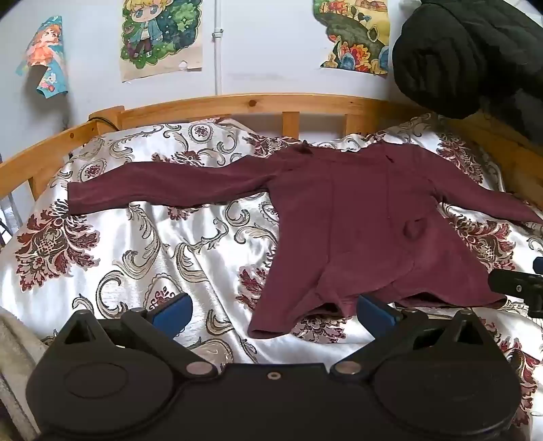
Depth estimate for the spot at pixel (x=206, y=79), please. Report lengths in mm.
Depth: 665 millimeters.
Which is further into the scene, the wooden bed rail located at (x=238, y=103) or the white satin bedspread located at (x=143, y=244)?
The wooden bed rail, I'd say.
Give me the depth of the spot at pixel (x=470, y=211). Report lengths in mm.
408 millimeters or so.
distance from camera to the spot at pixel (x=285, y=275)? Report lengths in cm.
The depth is 32.9 centimeters.
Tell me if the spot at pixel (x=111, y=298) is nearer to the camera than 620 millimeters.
Yes.
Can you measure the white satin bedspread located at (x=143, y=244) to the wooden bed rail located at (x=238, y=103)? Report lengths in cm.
I get 49.7 centimeters.
